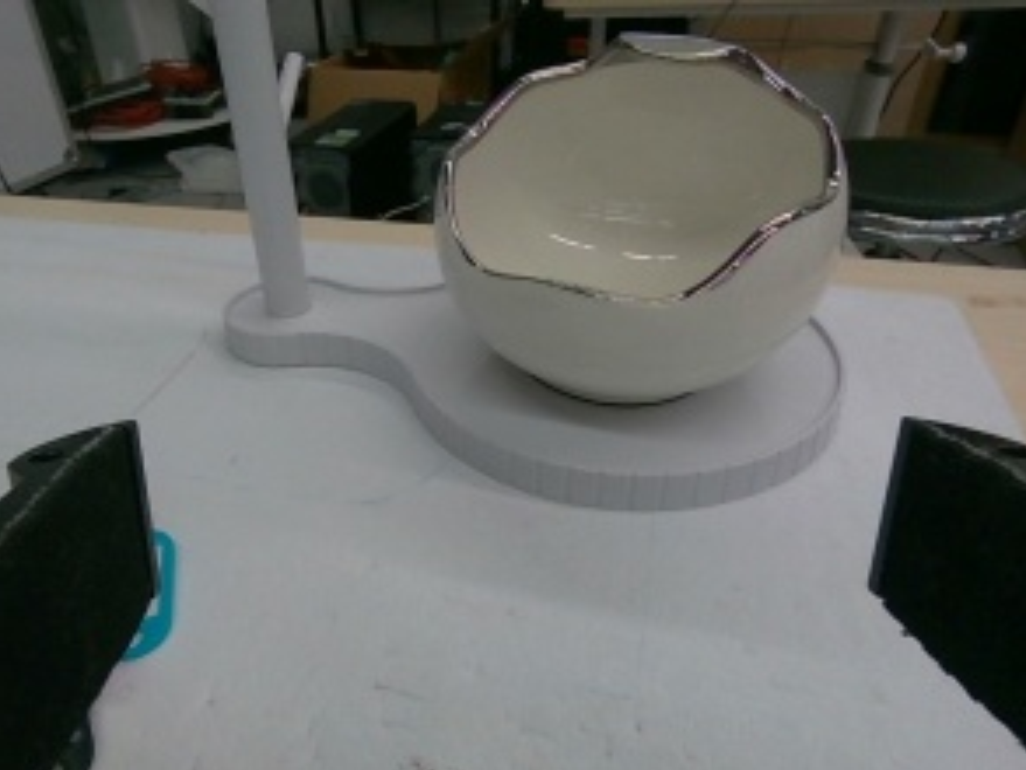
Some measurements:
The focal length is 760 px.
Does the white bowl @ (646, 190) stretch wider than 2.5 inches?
Yes.
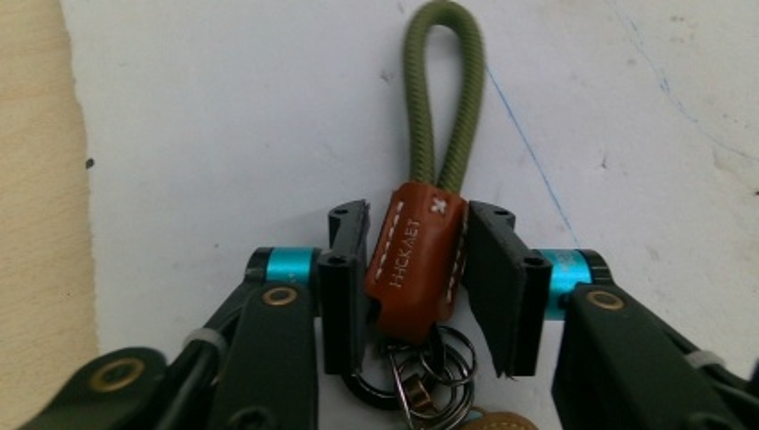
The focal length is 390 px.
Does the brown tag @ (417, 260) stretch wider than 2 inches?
No.
